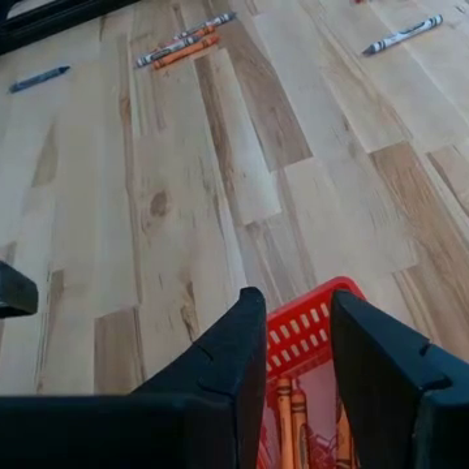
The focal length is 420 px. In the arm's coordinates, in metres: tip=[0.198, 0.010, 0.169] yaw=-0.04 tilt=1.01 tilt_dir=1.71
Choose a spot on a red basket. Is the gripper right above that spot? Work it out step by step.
Red basket: at (300, 358)
Where the gripper would land: (361, 437)
Error right in the picture ≈ -0.033 m
Error up in the picture ≈ 0.047 m
Picture right, in the arm's axes = (cos(yaw), sin(yaw)) = (cos(-0.04), sin(-0.04)) = (0.999, -0.040)
Picture up, in the arm's axes = (-sin(yaw), cos(yaw)) = (0.040, 0.999)
Move = error right · picture right + error up · picture up = -0.033 · (0.999, -0.040) + 0.047 · (0.040, 0.999) = (-0.031, 0.048) m
Goal = tip + move = (0.198, 0.010) + (-0.031, 0.048) = (0.167, 0.058) m
Length of the move = √((-0.031)² + 0.048²) = 0.057 m
Lined up (within 0.02 m)? 0.057 ≥ 0.02, so no
